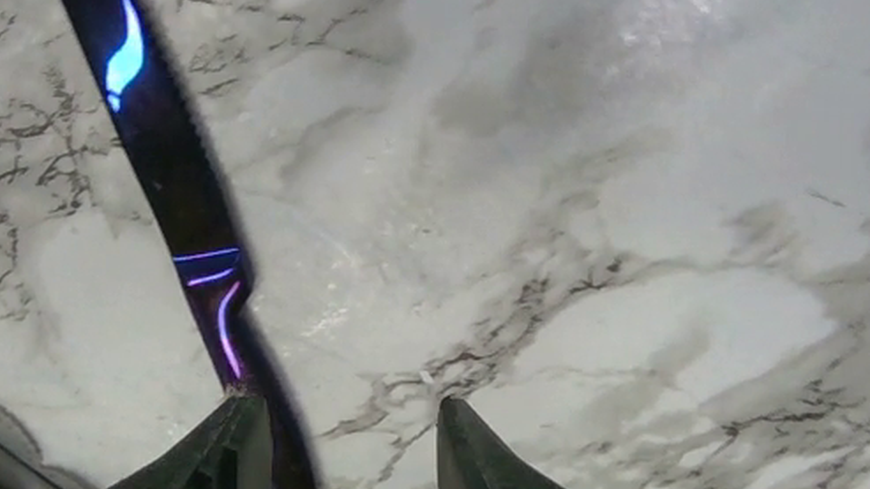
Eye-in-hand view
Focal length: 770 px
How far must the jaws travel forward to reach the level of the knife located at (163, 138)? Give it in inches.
2.7 in.
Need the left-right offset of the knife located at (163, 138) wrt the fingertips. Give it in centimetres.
4.6 cm left.
